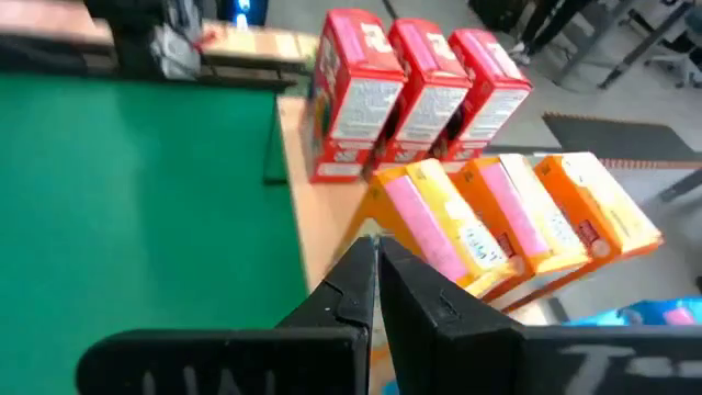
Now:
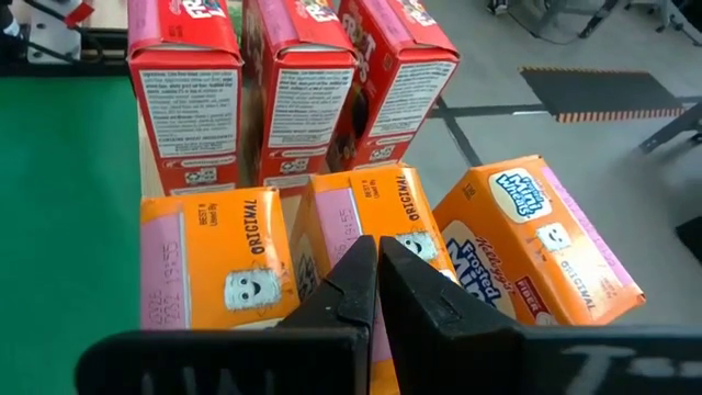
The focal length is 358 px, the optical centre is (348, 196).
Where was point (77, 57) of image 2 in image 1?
[197, 71]
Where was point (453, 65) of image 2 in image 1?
[527, 93]
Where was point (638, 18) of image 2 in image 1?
[658, 73]
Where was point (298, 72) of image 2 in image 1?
[435, 88]
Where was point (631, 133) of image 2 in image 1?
[649, 181]
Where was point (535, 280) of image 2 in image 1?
[592, 219]
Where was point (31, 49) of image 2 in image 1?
[165, 62]
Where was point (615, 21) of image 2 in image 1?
[635, 75]
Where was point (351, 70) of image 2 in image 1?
[466, 90]
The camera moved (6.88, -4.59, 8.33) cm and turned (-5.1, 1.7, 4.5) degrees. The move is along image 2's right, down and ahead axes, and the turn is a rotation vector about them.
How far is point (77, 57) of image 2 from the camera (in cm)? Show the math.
In image 1: (197, 71)
Lens distortion: small
Without the rotation = (197, 71) rotated by (5.1, -1.7, -4.5) degrees = (168, 45)
Shift in x = 168 − 77 = 91 px
Pixels from centre = 168 − 348 = -180 px
Depth = (focal length × move right − pixels from centre × move ahead) / shift = (358 × 6.88 − (-180) × 8.33) / 91 = (2463.04 − (-1499.4)) / 91 = 3962.44 / 91 = 43.5 cm
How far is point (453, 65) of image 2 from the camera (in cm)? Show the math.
In image 1: (527, 93)
Lens distortion: small
Without the rotation = (527, 93) rotated by (5.1, -1.7, -4.5) degrees = (509, 46)
Shift in x = 509 − 453 = 56 px
Pixels from centre = 509 − 348 = 161 px
Depth = (focal length × move right − pixels from centre × move ahead) / shift = (358 × 6.88 − 161 × 8.33) / 56 = (2463.04 − 1341.13) / 56 = 1121.91 / 56 = 20.0 cm
